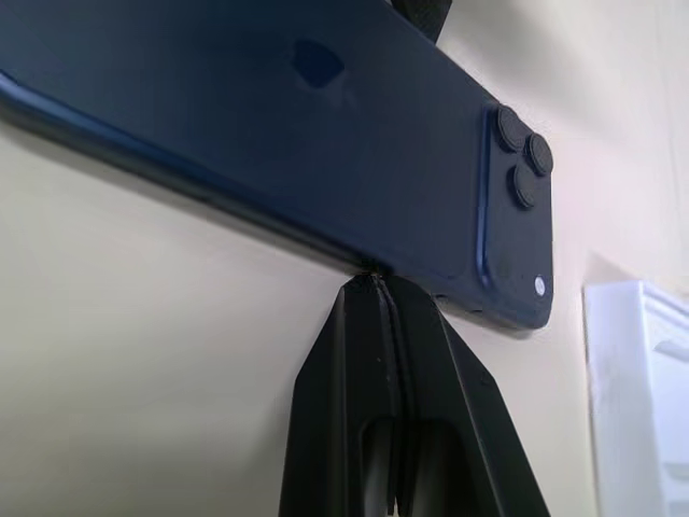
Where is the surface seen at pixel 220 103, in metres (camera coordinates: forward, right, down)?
(0.081, -0.023, -0.030)

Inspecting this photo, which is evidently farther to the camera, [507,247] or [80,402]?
[507,247]

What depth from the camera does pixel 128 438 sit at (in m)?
0.072

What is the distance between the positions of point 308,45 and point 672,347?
0.555 feet

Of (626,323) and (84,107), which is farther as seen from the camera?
(626,323)

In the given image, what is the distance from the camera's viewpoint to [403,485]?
0.063m

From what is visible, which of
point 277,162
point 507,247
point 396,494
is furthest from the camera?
point 507,247

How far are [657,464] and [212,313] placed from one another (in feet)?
0.488

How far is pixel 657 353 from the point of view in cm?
15.2

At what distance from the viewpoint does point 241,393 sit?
8.2 cm

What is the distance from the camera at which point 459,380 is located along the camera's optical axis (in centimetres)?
6.2

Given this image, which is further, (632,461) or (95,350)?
(632,461)

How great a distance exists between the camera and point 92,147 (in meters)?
0.073

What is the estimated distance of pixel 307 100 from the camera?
3.66 inches

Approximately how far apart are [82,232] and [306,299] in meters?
0.044

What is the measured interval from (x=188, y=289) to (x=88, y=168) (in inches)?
1.17

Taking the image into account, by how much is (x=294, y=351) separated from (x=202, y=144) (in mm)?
45

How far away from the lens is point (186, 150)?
0.076 meters

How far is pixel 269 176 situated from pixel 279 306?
0.089ft

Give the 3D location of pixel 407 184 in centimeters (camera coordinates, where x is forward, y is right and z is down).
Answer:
(10.6, 1.7, -1.8)

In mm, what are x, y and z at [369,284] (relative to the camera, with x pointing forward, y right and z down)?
(88, 6, 6)

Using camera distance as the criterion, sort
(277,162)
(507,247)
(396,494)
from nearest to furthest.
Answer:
1. (396,494)
2. (277,162)
3. (507,247)

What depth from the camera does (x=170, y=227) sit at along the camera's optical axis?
0.265ft
